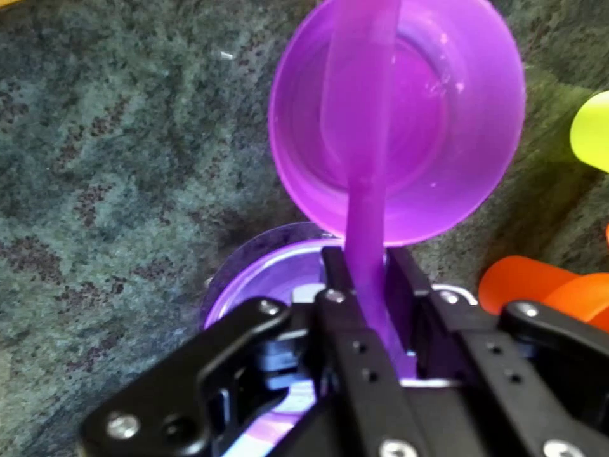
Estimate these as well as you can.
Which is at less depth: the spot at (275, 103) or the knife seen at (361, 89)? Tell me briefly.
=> It's the knife seen at (361, 89).
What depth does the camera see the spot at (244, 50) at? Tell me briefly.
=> Depth: 12.2 inches.
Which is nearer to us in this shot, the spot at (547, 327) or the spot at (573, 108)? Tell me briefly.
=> Pretty sure it's the spot at (547, 327).
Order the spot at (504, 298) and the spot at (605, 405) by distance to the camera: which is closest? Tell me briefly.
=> That would be the spot at (605, 405).
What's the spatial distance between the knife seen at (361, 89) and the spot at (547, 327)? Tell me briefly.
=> Somewhere around 3.5 inches.
